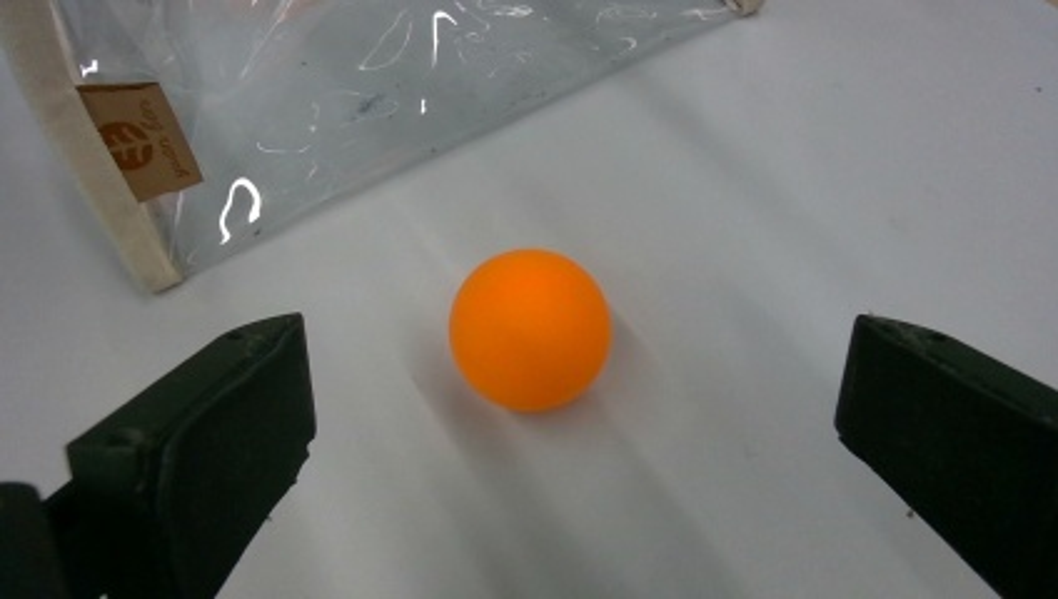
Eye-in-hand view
Side to side, the width of the ball is about 3.8cm.
The length of the tan label is about 2.9cm.
Straight-line distance, the ball at column 530, row 328 to the tan label at column 135, row 138: 11.7cm.
